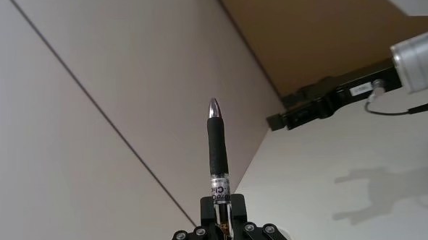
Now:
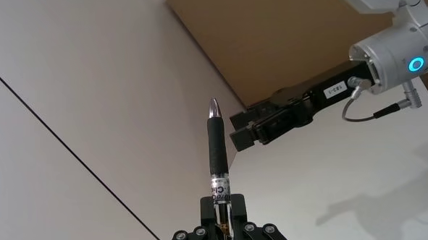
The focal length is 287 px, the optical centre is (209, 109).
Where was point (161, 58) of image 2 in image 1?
[196, 34]
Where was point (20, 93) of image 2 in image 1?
[62, 57]
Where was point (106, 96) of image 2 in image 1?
[141, 67]
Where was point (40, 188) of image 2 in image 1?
[77, 150]
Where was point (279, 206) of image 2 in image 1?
[306, 192]
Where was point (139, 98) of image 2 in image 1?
[173, 72]
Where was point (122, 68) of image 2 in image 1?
[158, 41]
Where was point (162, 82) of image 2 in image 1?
[196, 58]
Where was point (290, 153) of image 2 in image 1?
[321, 141]
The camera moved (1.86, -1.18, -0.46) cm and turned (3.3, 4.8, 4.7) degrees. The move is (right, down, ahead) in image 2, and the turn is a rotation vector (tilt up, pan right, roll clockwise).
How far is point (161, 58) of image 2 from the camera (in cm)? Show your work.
Match in image 1: (196, 34)
Lens distortion: small
With the camera's turn undone = (196, 34) rotated by (-3.3, -4.8, -4.7) degrees = (167, 53)
Disparity in x = 167 - 161 = 6 px, too small to triangulate
Depth by eye: about 78.6 cm
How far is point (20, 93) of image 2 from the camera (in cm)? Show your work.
Match in image 1: (62, 57)
Lens distortion: small
With the camera's turn undone = (62, 57) rotated by (-3.3, -4.8, -4.7) degrees = (28, 85)
Disparity in x = 28 - 20 = 8 px, too small to triangulate
Depth by eye: about 47.9 cm
